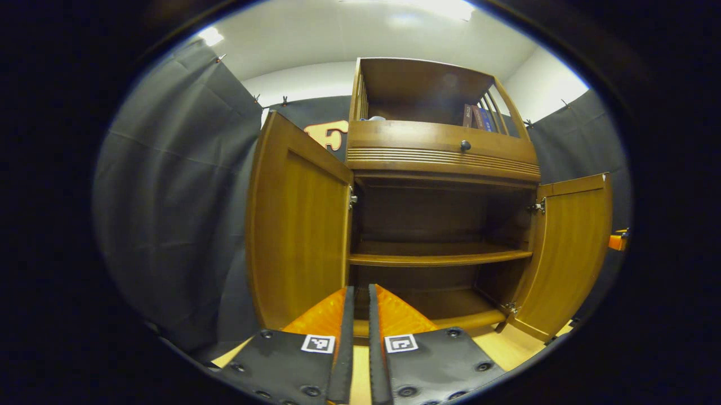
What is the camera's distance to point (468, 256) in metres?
0.399

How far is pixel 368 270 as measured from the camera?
709 mm

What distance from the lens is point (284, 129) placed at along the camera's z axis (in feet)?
0.538

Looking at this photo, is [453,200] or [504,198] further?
[453,200]

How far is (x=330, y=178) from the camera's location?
304 millimetres

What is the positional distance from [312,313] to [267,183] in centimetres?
13.2

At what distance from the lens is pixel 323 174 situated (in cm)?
27.6

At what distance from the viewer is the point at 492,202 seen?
601mm

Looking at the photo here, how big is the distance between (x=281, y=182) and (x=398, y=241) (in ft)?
1.960

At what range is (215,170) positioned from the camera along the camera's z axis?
2.041ft

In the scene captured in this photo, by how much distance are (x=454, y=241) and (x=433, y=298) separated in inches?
11.28

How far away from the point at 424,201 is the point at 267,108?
134.5cm

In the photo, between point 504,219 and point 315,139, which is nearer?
point 504,219

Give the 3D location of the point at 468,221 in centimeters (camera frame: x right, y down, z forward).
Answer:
(45.6, 8.0, 65.6)

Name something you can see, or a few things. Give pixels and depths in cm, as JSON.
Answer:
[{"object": "wooden shoe cabinet", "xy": [439, 151], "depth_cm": 37.7}, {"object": "dark knob", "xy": [465, 145], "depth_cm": 35.5}]

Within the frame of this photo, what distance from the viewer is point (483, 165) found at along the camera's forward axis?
0.355m

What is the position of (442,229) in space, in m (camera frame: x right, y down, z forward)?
(0.335, 0.113, 0.670)

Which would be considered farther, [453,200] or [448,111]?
[448,111]
